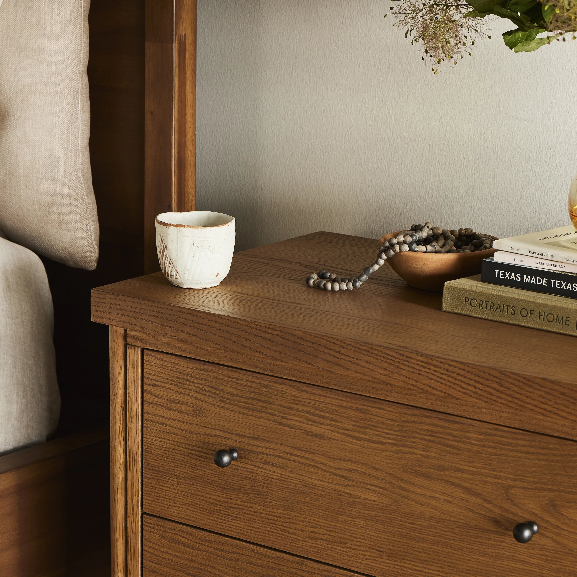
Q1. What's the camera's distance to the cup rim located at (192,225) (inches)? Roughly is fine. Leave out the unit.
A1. 46

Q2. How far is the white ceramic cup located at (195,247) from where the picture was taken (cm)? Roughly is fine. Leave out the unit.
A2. 111

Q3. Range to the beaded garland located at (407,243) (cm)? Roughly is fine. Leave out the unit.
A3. 113

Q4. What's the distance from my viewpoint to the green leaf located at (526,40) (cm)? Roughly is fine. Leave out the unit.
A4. 113

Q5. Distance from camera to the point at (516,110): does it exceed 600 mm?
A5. Yes

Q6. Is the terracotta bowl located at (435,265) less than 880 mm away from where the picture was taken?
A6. No

